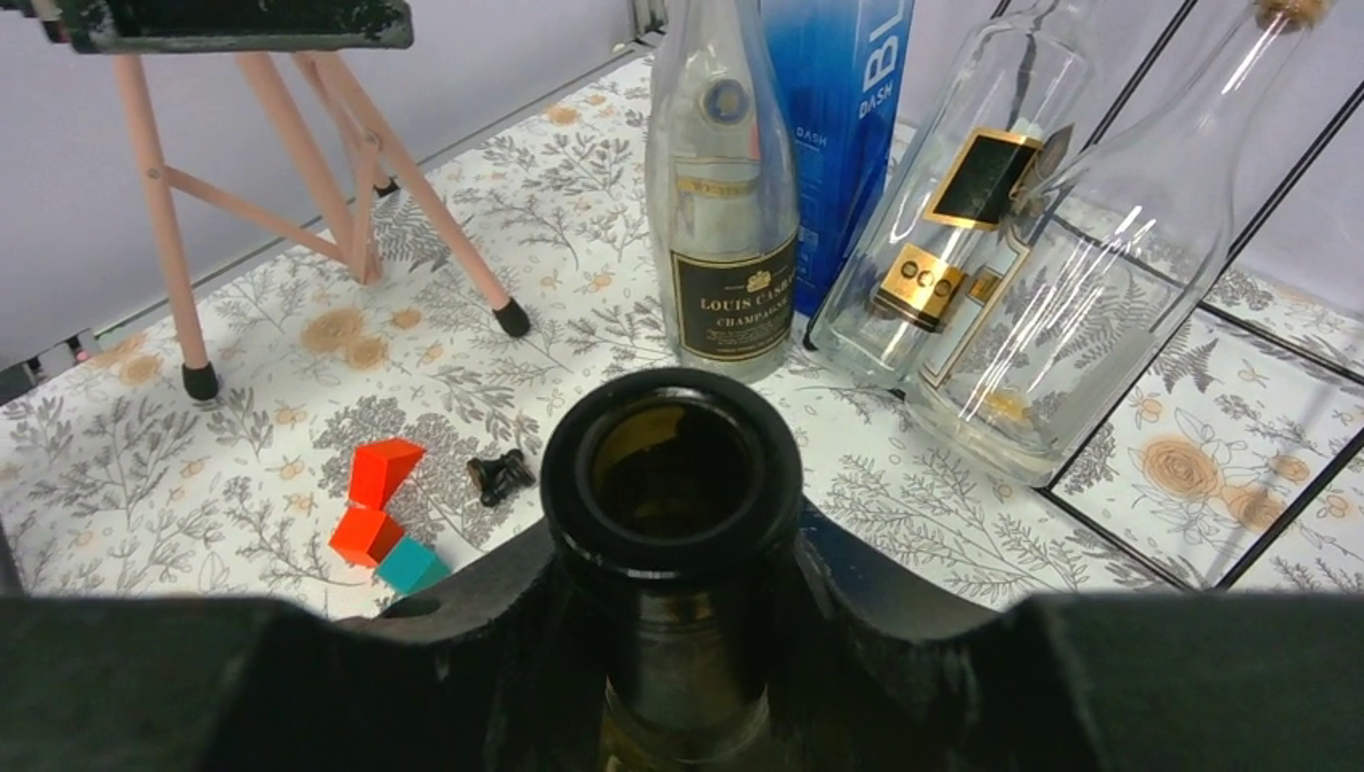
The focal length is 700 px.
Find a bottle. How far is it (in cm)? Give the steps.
Position in the image: (718, 151)
Opposite edges: (648, 195), (795, 186)
Size in pixels = sqrt((795 - 648)^2 + (195 - 186)^2) = 147 px
Real size ≈ 7.4 cm
Distance = focal length * real size / size in pixels = 700 * 7.4 / 147 = 35.2 cm
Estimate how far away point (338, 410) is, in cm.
46.7
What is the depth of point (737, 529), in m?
0.088
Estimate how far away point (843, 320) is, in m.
0.408
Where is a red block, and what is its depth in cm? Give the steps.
Position in the image: (385, 459)
Opposite edges: (353, 500), (399, 440)
Size in pixels = sqrt((399 - 353)^2 + (500 - 440)^2) = 76 px
Real size ≈ 4.4 cm
Distance = focal length * real size / size in pixels = 700 * 4.4 / 76 = 40.5 cm
